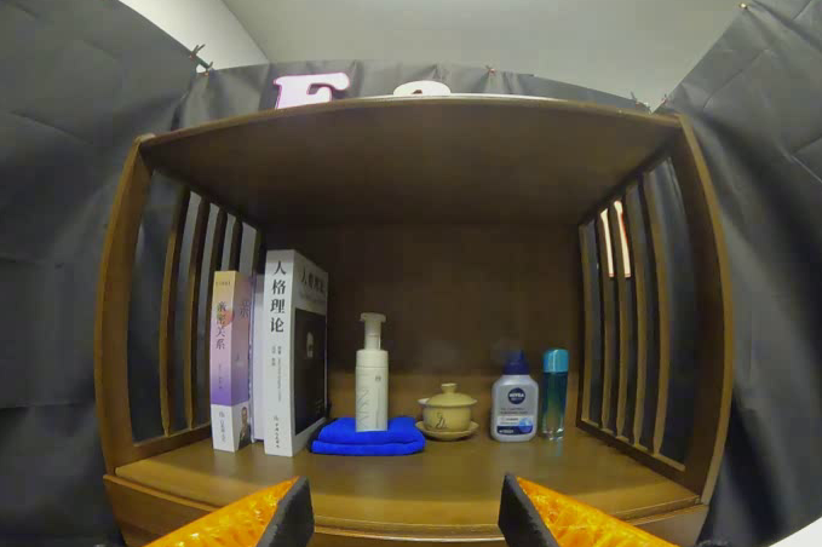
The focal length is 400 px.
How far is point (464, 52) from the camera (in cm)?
173.4
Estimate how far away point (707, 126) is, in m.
0.949
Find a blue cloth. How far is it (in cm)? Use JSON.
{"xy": [400, 439], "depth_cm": 44.6}
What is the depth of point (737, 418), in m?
0.712
